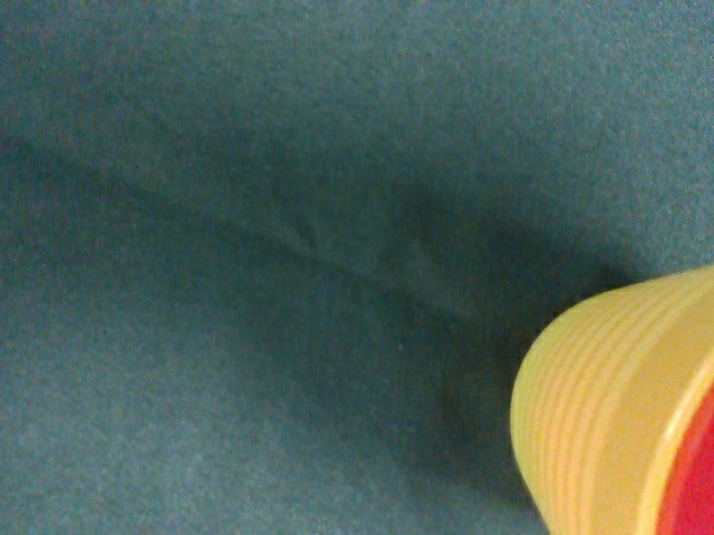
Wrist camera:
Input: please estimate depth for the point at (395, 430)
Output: 15.9 centimeters
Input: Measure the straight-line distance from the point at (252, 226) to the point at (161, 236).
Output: 2.2 centimeters
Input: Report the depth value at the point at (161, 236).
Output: 16.0 centimeters
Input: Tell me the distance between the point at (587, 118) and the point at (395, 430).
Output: 8.5 centimeters
